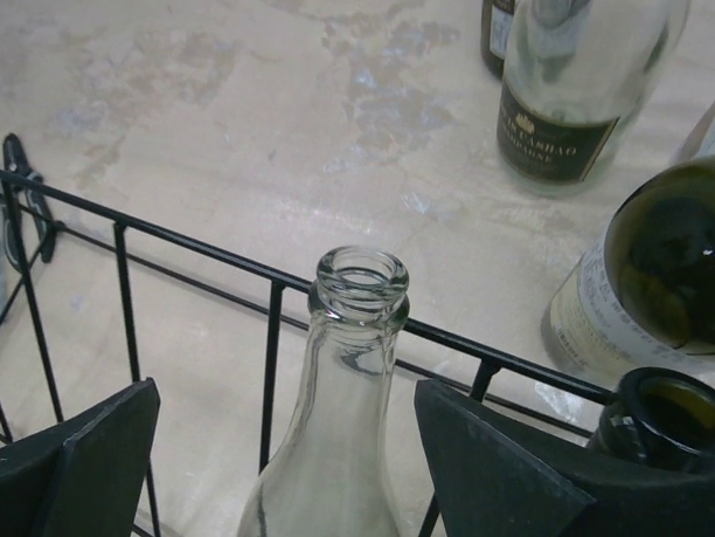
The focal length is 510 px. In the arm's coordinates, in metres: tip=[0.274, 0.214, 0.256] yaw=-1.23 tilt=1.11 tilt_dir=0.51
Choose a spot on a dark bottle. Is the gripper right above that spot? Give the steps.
Dark bottle: at (672, 426)
Spot straight below the gripper: (395, 422)
Gap right in the picture ≈ 0.100 m
Gap up in the picture ≈ -0.012 m
Picture right, in the arm's axes = (cos(yaw), sin(yaw)) = (cos(-1.23), sin(-1.23)) = (0.334, -0.942)
Picture up, in the arm's axes = (-sin(yaw), cos(yaw)) = (0.942, 0.334)
Move = gap right × picture right + gap up × picture up = 0.100 × (0.334, -0.942) + (-0.012) × (0.942, 0.334) = (0.022, -0.098) m
Goal = tip + move = (0.274, 0.214) + (0.022, -0.098) = (0.296, 0.116) m
Length of the move = √(0.022² + (-0.098)²) = 0.100 m
Lined up (within 0.02 m)? 0.100 ≥ 0.02, so no
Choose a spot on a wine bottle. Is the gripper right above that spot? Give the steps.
Wine bottle: at (665, 302)
Spot straight below the gripper: (395, 422)
Gap right in the picture ≈ 0.119 m
Gap up in the picture ≈ 0.029 m
Picture right, in the arm's axes = (cos(yaw), sin(yaw)) = (cos(-1.23), sin(-1.23)) = (0.334, -0.942)
Picture up, in the arm's axes = (-sin(yaw), cos(yaw)) = (0.942, 0.334)
Move = gap right × picture right + gap up × picture up = 0.119 × (0.334, -0.942) + 0.029 × (0.942, 0.334) = (0.067, -0.102) m
Goal = tip + move = (0.274, 0.214) + (0.067, -0.102) = (0.341, 0.112) m
Length of the move = √(0.067² + (-0.102)²) = 0.122 m
Lined up (within 0.02 m)? 0.122 ≥ 0.02, so no
